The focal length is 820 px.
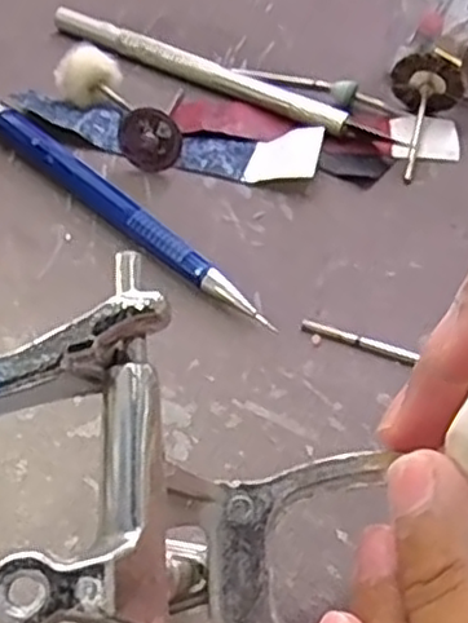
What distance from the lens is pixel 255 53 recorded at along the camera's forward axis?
307 mm

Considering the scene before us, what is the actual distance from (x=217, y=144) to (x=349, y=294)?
73 mm

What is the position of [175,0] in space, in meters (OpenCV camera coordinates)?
(-0.022, -0.120, 0.328)

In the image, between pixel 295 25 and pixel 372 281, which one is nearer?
pixel 372 281

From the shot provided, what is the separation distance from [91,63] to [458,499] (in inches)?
7.54

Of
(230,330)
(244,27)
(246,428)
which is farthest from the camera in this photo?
(244,27)

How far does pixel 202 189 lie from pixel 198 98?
0.154 ft

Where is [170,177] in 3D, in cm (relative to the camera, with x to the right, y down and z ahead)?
(-1.9, -4.0, 25.1)

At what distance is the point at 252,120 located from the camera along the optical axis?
0.269 meters

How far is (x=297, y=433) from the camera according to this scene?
186mm

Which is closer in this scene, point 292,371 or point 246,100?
point 292,371

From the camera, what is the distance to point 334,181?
253 mm

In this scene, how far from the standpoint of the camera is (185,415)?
0.614 feet

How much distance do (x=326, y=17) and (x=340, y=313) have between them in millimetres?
163

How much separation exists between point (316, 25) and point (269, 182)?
0.106 m

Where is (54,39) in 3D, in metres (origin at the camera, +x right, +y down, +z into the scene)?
(-0.063, -0.096, 0.303)

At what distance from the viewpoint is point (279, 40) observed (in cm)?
31.2

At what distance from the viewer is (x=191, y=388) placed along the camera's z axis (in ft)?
0.633

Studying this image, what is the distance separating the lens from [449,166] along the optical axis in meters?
0.261

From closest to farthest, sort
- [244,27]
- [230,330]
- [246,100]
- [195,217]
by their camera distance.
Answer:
[230,330] → [195,217] → [246,100] → [244,27]

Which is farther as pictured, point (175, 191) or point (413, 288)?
point (175, 191)

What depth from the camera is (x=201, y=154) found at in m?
0.257

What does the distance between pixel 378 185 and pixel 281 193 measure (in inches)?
1.24
